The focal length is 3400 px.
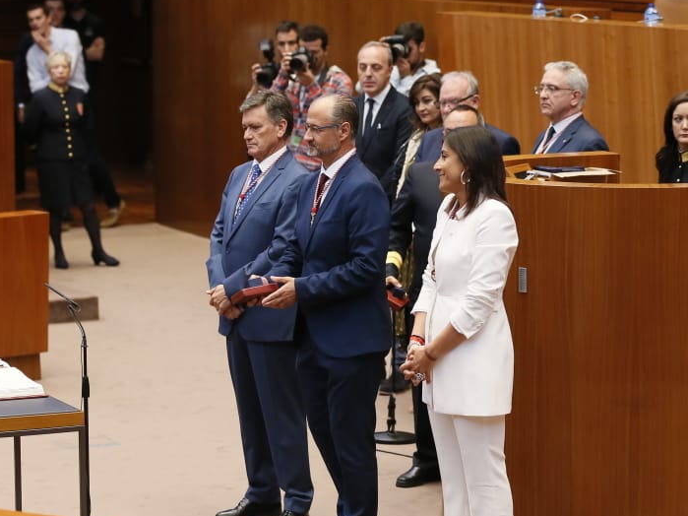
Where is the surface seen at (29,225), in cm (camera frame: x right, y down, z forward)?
(-144, -15, 1555)

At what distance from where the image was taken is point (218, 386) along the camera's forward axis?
1524 centimetres

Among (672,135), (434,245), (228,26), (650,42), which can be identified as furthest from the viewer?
(228,26)

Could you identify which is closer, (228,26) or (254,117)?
(254,117)

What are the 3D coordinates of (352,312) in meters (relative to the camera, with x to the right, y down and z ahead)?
(0.03, 0.17, 10.52)

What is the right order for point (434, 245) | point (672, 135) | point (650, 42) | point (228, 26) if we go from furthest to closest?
point (228, 26) > point (650, 42) > point (672, 135) > point (434, 245)

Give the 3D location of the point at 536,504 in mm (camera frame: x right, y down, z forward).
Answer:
(599, 766, 10610)

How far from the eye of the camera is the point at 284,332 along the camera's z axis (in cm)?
1088

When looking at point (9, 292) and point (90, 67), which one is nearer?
point (9, 292)

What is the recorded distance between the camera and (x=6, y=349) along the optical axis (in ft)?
50.5

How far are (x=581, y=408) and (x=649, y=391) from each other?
22cm

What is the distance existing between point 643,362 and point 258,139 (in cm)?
157

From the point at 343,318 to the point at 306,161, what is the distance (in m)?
2.91

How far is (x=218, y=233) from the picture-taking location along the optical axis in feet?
38.4

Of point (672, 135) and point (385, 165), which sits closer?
point (672, 135)

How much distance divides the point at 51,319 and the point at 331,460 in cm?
712

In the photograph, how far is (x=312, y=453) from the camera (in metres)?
13.3

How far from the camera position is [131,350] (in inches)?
652

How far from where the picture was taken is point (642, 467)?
10405 mm

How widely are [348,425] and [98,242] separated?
10.1 meters

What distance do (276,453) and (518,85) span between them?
5.13 meters

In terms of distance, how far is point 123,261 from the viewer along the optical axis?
21177mm

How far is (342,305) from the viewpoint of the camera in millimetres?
10522
